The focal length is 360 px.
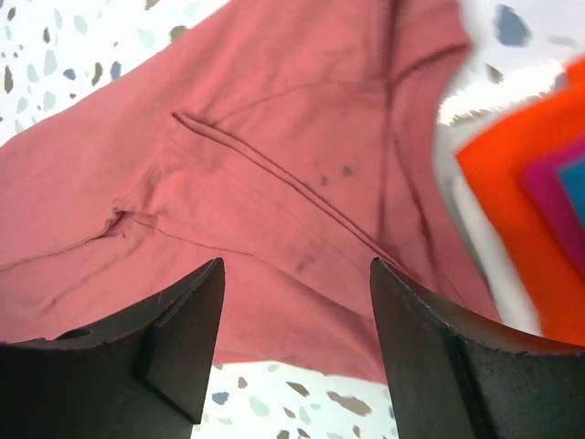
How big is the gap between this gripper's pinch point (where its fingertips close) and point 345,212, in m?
0.086

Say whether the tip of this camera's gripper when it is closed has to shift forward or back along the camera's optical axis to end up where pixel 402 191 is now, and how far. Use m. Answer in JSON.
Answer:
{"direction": "forward", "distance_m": 0.060}

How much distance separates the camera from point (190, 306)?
0.103 meters

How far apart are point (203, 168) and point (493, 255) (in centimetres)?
19.9

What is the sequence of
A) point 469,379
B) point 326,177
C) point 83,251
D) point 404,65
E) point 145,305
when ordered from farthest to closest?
point 83,251 → point 326,177 → point 404,65 → point 145,305 → point 469,379

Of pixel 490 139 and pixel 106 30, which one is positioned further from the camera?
pixel 106 30

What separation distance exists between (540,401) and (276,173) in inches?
8.17

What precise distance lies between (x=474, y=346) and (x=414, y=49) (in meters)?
0.179

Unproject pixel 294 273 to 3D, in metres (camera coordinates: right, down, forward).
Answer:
(-0.004, 0.034, 0.249)

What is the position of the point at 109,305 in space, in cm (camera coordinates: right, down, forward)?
(-18.2, 7.7, 34.1)

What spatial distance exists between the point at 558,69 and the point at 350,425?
0.245 m

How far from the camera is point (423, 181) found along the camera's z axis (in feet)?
0.667

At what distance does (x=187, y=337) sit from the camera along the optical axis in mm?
102

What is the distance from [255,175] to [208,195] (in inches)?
1.74

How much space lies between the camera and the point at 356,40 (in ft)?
0.677

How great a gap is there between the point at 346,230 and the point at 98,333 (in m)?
0.170

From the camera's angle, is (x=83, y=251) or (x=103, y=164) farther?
(x=83, y=251)

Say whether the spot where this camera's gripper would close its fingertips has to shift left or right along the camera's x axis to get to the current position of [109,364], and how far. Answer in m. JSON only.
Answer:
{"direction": "left", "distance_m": 0.031}

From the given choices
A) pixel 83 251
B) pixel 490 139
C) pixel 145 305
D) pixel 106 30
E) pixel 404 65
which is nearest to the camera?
pixel 145 305

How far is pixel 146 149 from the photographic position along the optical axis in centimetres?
28.8

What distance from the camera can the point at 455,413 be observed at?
7.0 cm

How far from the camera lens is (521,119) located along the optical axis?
15.1cm

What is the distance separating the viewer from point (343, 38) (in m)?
0.209

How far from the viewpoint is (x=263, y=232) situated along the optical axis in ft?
0.834

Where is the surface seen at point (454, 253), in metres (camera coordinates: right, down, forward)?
(0.087, 0.016, 0.202)

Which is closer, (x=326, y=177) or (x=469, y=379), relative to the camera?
(x=469, y=379)

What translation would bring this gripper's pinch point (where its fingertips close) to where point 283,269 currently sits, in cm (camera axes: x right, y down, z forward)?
(-1.0, 1.3, 10.2)
